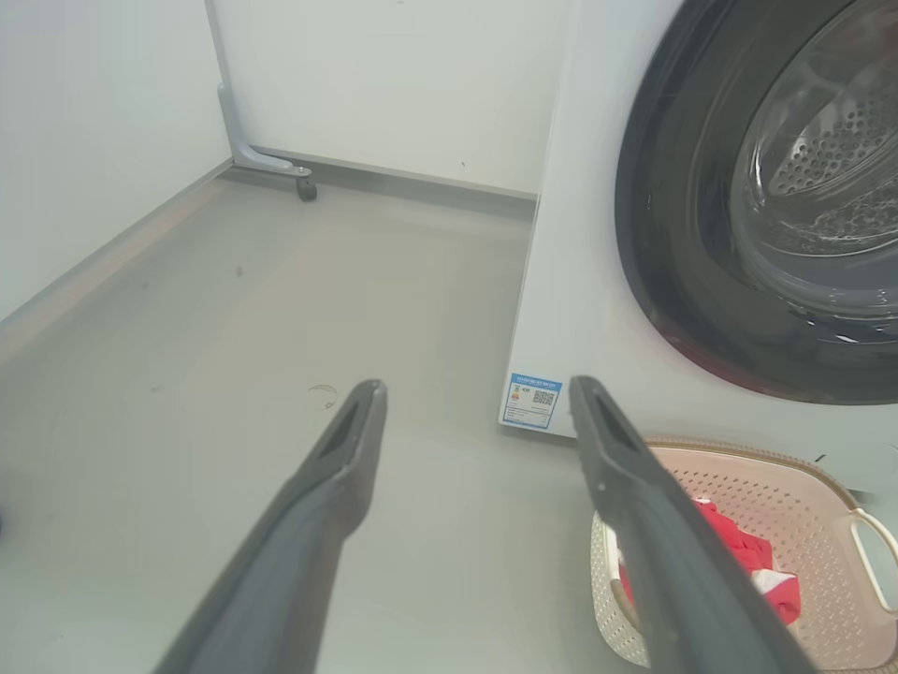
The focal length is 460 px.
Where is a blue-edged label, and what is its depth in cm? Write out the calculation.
Position in the image: (534, 391)
Endpoints: (507, 397), (554, 407)
Apparent span = sqrt((554 - 507)**2 + (407 - 397)**2) = 48 px
Real span ~ 6.6 cm
Depth = focal length * real span / apparent span = 460 * 6.6 / 48 = 63.2 cm
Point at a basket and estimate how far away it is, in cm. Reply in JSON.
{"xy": [783, 499], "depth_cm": 55.8}
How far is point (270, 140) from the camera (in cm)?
113.8
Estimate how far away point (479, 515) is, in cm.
60.9
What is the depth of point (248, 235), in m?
1.026
